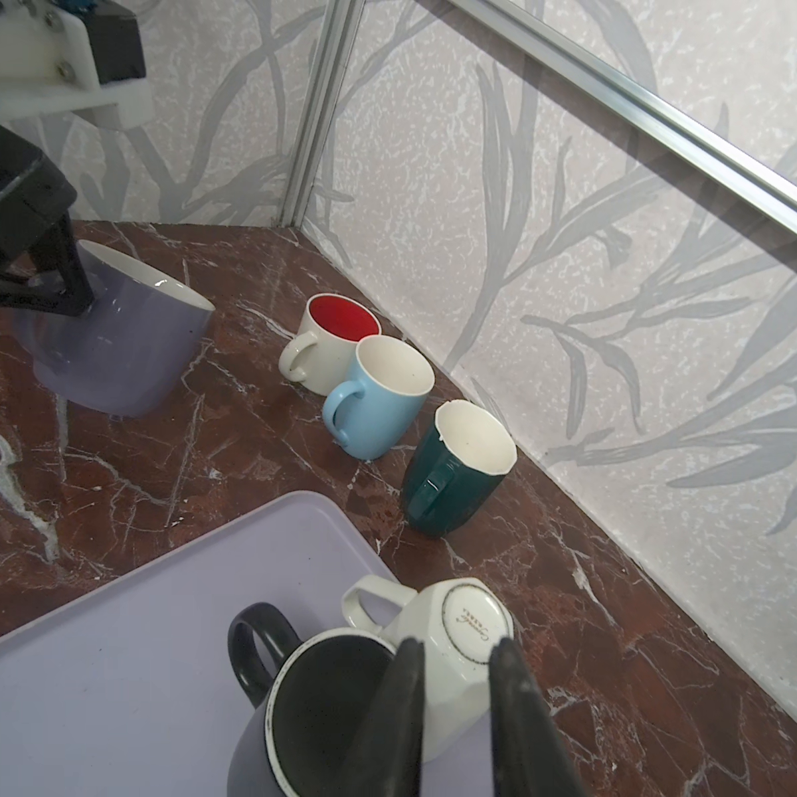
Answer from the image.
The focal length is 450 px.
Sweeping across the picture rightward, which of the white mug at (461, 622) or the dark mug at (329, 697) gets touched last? The white mug.
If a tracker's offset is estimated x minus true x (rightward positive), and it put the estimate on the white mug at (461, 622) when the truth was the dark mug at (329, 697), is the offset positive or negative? Positive.
